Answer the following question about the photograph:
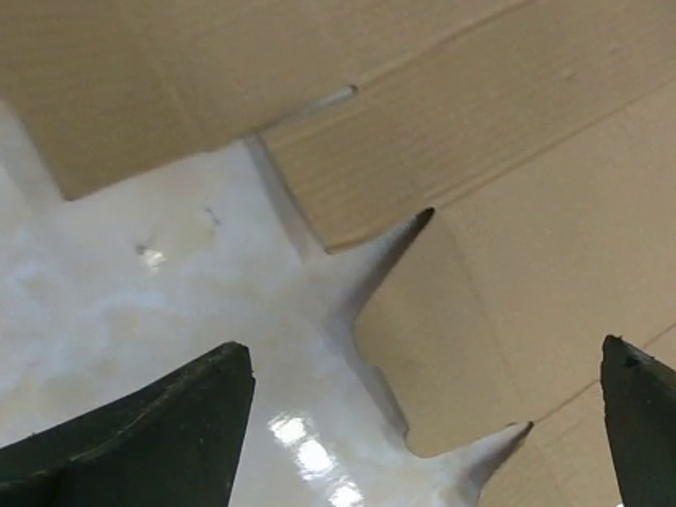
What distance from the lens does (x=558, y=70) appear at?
22.8cm

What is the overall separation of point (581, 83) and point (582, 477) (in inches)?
5.99

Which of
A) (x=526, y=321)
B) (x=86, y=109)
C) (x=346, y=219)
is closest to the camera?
(x=86, y=109)

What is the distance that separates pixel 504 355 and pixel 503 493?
2.05 inches

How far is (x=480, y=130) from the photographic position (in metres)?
0.22

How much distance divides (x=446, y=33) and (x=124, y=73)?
10.5 centimetres

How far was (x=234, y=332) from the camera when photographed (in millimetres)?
209

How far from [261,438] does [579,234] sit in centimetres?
13.6

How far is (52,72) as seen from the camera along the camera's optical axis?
172mm

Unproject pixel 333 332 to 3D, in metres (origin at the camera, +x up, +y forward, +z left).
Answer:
(-0.027, 0.216, 0.001)

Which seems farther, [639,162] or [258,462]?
[639,162]

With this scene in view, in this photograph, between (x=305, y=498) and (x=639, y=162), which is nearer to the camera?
(x=305, y=498)

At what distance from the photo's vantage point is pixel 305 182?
0.663 ft

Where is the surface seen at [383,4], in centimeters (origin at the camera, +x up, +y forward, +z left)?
(8.4, 21.5, -1.6)

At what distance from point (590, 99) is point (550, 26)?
0.101 ft

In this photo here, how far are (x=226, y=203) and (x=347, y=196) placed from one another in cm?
3.9

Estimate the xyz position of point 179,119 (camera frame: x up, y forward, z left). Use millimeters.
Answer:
(41, 203, 48)

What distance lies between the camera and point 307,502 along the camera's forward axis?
215mm

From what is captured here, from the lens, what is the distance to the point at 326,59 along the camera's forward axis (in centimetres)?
21.1

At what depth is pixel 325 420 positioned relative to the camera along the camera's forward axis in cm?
21.6

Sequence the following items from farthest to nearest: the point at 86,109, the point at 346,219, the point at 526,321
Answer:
the point at 526,321
the point at 346,219
the point at 86,109

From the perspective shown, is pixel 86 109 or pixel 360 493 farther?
pixel 360 493

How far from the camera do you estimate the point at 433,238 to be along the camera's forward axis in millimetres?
216
